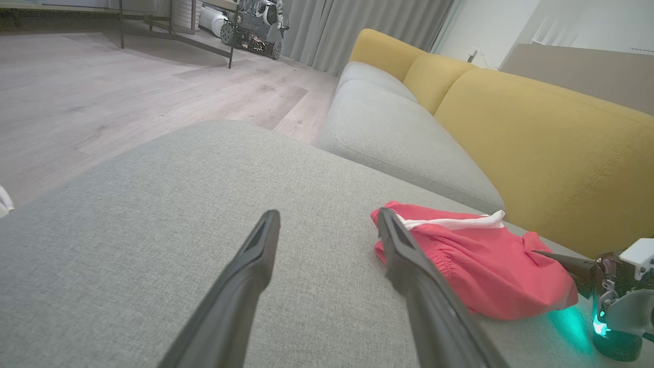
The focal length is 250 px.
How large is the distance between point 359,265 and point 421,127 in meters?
0.813

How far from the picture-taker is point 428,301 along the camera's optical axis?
0.213 ft

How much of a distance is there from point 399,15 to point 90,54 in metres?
3.152

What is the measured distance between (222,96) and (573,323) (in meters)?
1.668

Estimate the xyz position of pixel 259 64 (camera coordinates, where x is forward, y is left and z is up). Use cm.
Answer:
(247.8, 67.5, 131.3)

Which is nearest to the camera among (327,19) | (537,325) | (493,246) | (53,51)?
(537,325)

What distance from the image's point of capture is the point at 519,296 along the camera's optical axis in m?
0.224

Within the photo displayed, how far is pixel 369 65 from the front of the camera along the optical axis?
102.61 inches

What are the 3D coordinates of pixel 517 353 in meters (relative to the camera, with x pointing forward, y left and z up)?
(0.226, -0.180, -0.150)

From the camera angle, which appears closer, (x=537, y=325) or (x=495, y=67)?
(x=537, y=325)

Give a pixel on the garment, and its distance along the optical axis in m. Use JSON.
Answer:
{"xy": [475, 260], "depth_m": 0.230}

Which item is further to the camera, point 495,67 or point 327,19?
point 327,19

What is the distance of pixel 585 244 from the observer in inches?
24.47

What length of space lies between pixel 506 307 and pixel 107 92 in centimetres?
152.8

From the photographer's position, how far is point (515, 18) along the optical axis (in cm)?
156.2

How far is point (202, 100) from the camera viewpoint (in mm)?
1339

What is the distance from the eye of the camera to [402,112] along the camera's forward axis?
1.014 m

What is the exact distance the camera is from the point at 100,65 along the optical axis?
4.131ft
